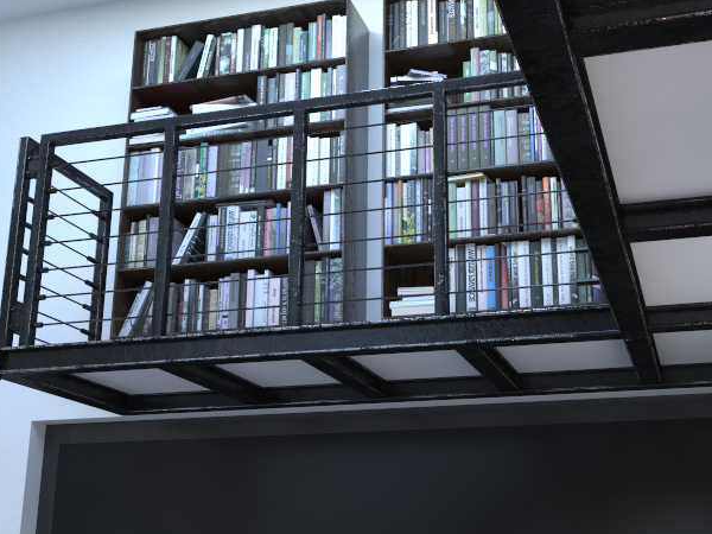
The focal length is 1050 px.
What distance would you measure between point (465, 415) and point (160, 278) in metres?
1.39

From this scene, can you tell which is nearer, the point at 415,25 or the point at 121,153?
the point at 415,25

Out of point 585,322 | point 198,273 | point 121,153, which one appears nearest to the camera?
point 585,322

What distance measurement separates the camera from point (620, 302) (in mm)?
2776

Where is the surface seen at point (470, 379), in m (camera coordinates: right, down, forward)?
(0.45, 0.44, 4.14)

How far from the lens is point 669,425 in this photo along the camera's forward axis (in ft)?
13.1

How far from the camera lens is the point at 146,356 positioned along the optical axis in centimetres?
363

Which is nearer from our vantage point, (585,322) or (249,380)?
(585,322)

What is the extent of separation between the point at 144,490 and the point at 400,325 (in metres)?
1.84

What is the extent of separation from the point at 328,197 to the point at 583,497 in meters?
1.57

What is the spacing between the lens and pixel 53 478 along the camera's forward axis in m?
4.79

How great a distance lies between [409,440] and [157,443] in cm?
116

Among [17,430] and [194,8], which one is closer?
[17,430]

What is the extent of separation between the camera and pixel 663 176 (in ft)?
7.04

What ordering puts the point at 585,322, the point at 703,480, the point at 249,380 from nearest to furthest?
the point at 585,322 → the point at 703,480 → the point at 249,380

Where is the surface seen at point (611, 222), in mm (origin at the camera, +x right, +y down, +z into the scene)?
(536, -93, 2189)

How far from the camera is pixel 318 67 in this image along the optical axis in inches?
179

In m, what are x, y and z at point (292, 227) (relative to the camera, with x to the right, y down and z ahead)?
(-0.21, -0.13, 3.59)

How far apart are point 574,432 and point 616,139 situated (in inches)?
92.4

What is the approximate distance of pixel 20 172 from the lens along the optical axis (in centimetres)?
402

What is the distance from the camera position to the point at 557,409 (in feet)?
13.6

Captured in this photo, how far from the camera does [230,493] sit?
4.50 metres

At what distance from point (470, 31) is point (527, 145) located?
23.5 inches
